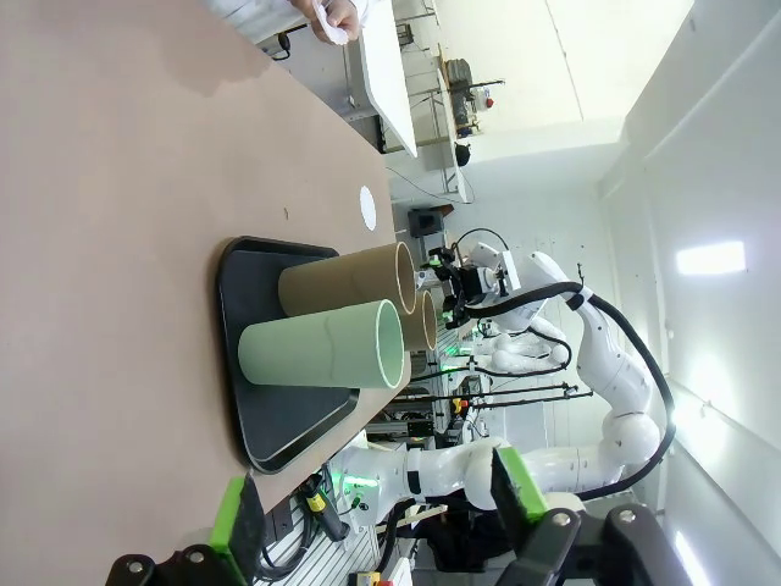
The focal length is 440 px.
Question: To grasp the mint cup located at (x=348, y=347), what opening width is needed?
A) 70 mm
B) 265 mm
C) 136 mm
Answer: A

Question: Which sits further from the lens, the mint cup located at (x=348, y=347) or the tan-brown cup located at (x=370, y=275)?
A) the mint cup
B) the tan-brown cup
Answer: B

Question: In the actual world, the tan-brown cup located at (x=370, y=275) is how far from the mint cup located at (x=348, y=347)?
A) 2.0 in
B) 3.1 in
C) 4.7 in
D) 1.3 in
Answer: C

